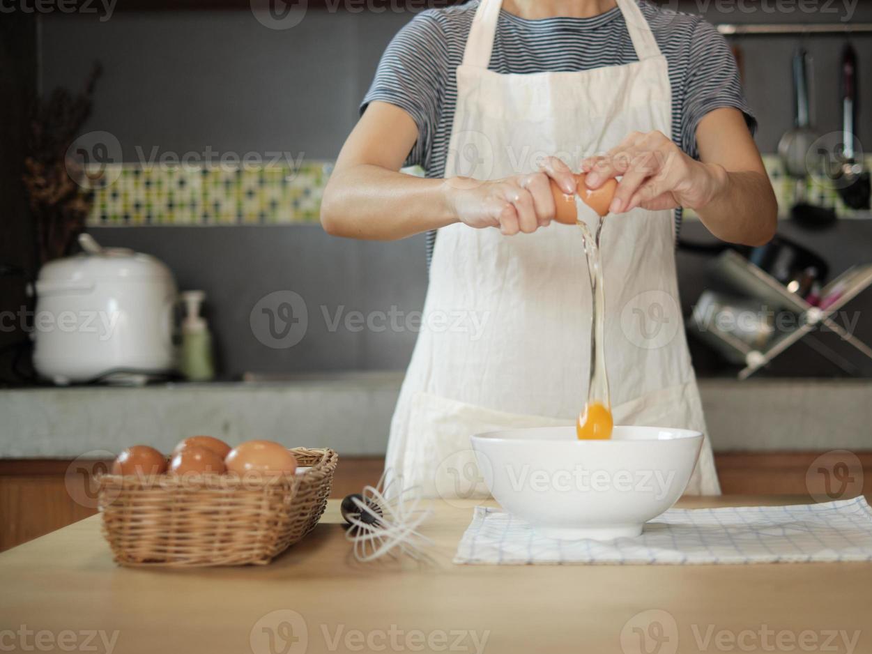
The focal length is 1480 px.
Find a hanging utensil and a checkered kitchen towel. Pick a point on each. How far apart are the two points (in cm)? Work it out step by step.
Hanging utensil: pixel (801, 148), depth ≈ 319.8 cm
Checkered kitchen towel: pixel (703, 537), depth ≈ 151.9 cm
Difference in the image plane ≈ 75.5 cm
Depth difference = 319.8 − 151.9 = 167.9 cm
Total distance = √(difference in the image plane² + depth difference²) = √(75.5² + 167.9²) = 184.1 cm
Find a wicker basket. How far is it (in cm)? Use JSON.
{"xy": [214, 514], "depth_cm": 143.6}
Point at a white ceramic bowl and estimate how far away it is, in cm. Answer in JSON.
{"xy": [587, 477], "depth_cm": 145.4}
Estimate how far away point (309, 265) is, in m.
3.29
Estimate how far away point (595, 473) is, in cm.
145.2
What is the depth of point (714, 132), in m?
2.02
